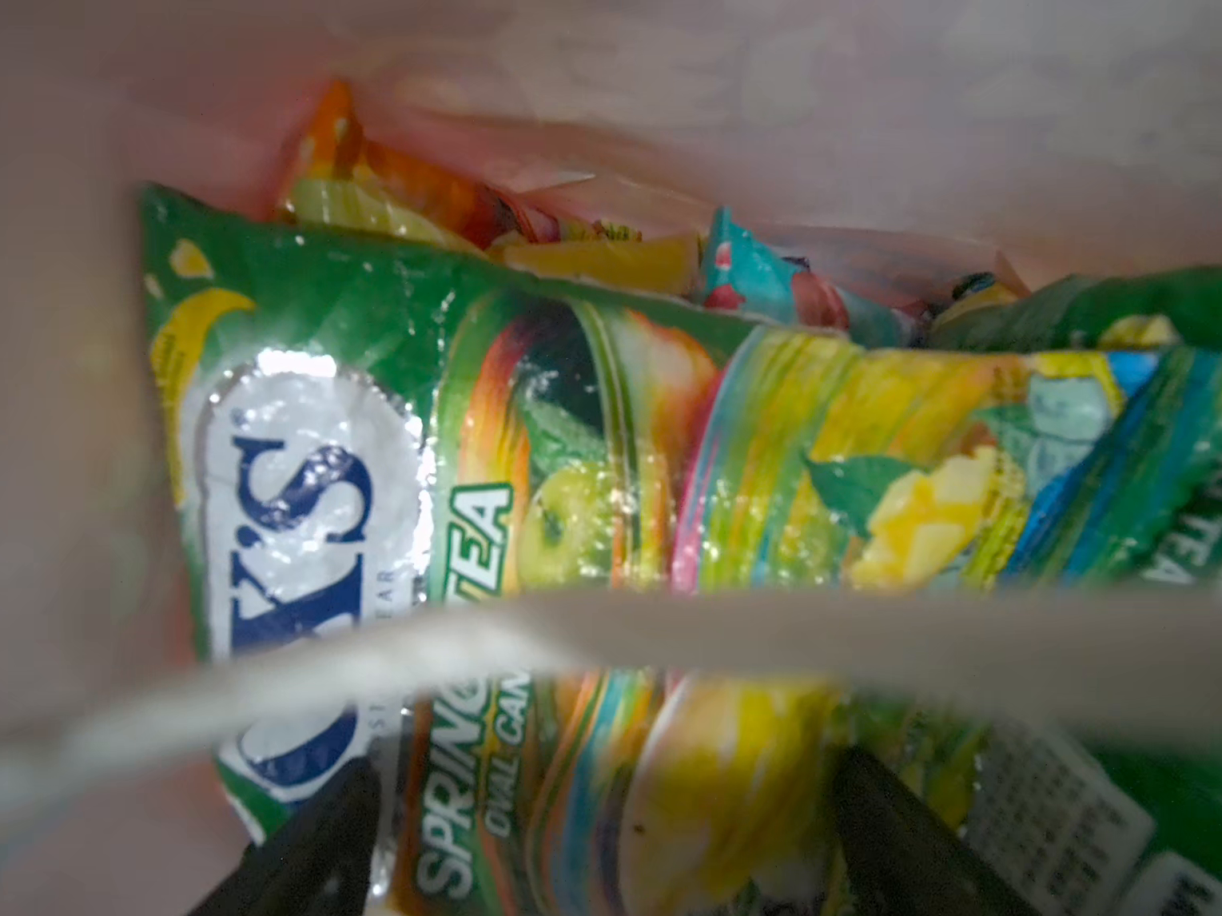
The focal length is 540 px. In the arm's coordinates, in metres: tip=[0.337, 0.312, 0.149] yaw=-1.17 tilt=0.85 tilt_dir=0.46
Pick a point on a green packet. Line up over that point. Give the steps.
Green packet: pixel (448, 428)
Spot straight below the gripper: (604, 782)
Gap right in the picture ≈ -0.021 m
Gap up in the picture ≈ 0.049 m
Picture right, in the arm's axes = (cos(yaw), sin(yaw)) = (cos(-1.17), sin(-1.17)) = (0.390, -0.921)
Picture up, in the arm's axes = (-sin(yaw), cos(yaw)) = (0.921, 0.390)
Move = gap right × picture right + gap up × picture up = -0.021 × (0.390, -0.921) + 0.049 × (0.921, 0.390) = (0.037, 0.038) m
New position = tip + move = (0.337, 0.312) + (0.037, 0.038) = (0.374, 0.350) m
Distance to move = √(0.037² + 0.038²) = 0.053 m
Lined up already (within 0.02 m)? 0.053 ≥ 0.02, so no
